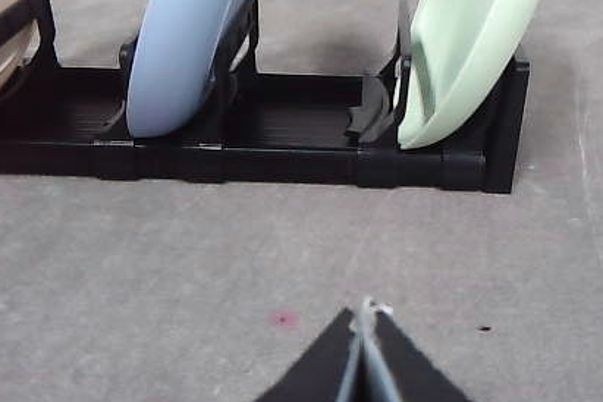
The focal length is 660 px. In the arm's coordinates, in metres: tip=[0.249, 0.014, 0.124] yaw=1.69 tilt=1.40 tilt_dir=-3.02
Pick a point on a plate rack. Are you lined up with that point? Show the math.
Plate rack: at (257, 131)
Going straight down, the gripper lands: below the image
Gap right in the image: about -0.070 m
Gap up in the image: about 0.289 m
Image right, in the arm's axes = (cos(yaw), sin(yaw)) = (cos(1.69), sin(1.69)) = (-0.119, 0.993)
Image up, in the arm's axes = (-sin(yaw), cos(yaw)) = (-0.993, -0.119)
Move = gap right * image right + gap up * image up = -0.070 * (-0.119, 0.993) + 0.289 * (-0.993, -0.119) = (-0.279, -0.104) m
Target = tip + move = (0.249, 0.014) + (-0.279, -0.104) = (-0.030, -0.090) m
Length of the move = sqrt((-0.279)^2 + (-0.104)^2) = 0.298 m
Lined up (within 0.02 m)? 0.298 >= 0.02, so no
